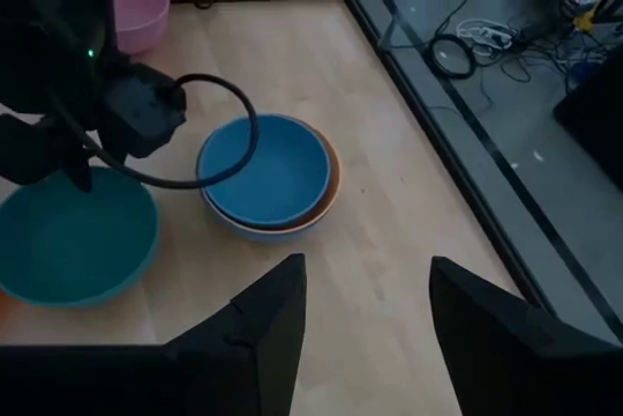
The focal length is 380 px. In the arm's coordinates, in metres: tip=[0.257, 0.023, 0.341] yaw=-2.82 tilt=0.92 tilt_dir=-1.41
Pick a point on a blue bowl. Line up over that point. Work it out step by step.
Blue bowl: pixel (73, 238)
Spot straight below the gripper: (269, 391)
Offset right in the image ≈ -0.226 m
Offset up in the image ≈ 0.140 m
Image right, in the arm's axes = (cos(yaw), sin(yaw)) = (cos(-2.82), sin(-2.82)) = (-0.949, -0.316)
Image up, in the arm's axes = (-sin(yaw), cos(yaw)) = (0.316, -0.949)
Move = offset right · image right + offset up · image up = -0.226 · (-0.949, -0.316) + 0.140 · (0.316, -0.949) = (0.259, -0.061) m
New position = tip + move = (0.257, 0.023) + (0.259, -0.061) = (0.516, -0.038) m
Length of the move = √(0.259² + (-0.061)²) = 0.266 m
Lined up before the move (within 0.02 m)? 0.266 ≥ 0.02, so no
